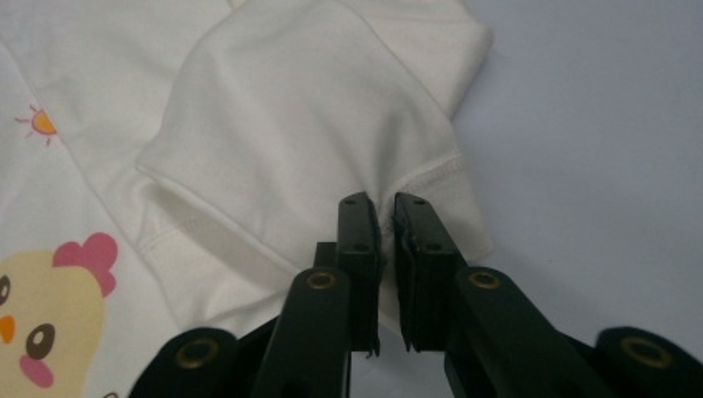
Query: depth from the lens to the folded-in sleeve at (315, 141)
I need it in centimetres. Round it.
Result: 12 centimetres
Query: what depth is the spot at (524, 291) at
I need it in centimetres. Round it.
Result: 13 centimetres
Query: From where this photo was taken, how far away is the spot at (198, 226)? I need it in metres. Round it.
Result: 0.12 metres
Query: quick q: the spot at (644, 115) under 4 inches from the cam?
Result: no
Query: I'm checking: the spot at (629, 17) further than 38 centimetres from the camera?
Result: no
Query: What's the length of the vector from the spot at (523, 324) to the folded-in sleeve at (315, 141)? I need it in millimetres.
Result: 86 millimetres
